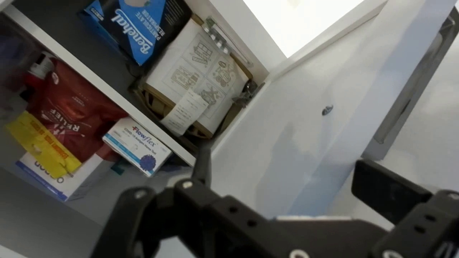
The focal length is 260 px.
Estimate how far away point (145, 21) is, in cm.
51.3
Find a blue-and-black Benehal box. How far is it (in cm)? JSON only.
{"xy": [140, 25], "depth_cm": 50.7}
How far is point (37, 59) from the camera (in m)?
0.48
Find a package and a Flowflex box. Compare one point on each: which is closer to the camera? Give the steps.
Package: pixel (204, 72), depth ≈ 56.5 cm
Flowflex box: pixel (138, 145), depth ≈ 50.4 cm
Compare the depths: 50.4 < 56.5
Closer: Flowflex box
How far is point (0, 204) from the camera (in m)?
0.55
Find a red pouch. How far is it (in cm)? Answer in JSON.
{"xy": [71, 111], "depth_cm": 45.8}
